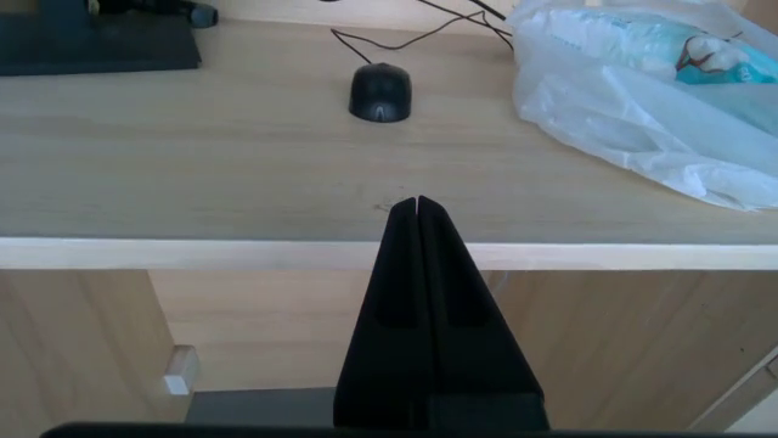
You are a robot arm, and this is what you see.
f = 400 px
width check, the black mouse at x=379, y=104 vs 3.3 inches: is it wider
True or false?
False
